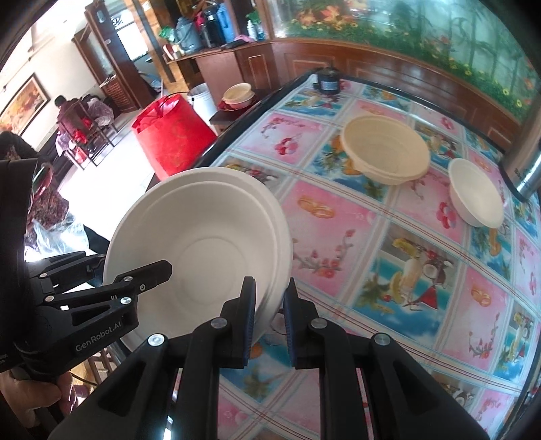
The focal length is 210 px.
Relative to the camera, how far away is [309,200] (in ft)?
0.922

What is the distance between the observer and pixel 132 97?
2.396 meters

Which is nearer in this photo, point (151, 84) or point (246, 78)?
point (246, 78)

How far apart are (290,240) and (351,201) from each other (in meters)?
0.185

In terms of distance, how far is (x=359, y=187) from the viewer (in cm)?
27.5

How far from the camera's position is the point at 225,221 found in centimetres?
16.8

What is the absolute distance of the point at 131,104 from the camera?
99.78 inches

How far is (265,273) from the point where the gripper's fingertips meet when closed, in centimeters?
1.3

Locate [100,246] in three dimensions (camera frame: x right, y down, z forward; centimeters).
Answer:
(-116.6, 12.0, 110.1)

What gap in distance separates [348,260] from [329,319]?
72mm

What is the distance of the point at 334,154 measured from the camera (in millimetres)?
313

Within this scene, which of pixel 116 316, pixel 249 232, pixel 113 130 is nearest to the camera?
pixel 116 316

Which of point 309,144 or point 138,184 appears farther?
point 138,184

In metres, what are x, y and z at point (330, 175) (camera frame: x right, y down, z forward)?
(0.092, -0.081, 0.294)

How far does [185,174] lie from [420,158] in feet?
1.026

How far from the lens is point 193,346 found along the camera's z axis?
0.205 feet

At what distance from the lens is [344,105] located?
1.246 ft

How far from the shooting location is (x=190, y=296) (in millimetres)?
162

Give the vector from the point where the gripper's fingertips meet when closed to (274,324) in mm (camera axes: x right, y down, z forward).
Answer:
(5, 69, 86)

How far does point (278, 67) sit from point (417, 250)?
55.85 inches

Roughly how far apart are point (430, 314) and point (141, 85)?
3969 mm

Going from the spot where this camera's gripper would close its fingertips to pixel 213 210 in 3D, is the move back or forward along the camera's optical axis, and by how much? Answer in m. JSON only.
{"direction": "forward", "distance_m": 0.037}

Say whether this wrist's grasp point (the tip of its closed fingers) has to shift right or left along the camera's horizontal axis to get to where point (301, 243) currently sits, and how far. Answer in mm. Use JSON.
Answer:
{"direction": "right", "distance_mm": 39}

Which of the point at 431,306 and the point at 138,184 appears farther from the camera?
the point at 138,184

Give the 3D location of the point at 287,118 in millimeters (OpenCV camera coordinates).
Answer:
(39, -225, 381)

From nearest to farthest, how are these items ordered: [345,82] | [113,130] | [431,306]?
[431,306], [345,82], [113,130]
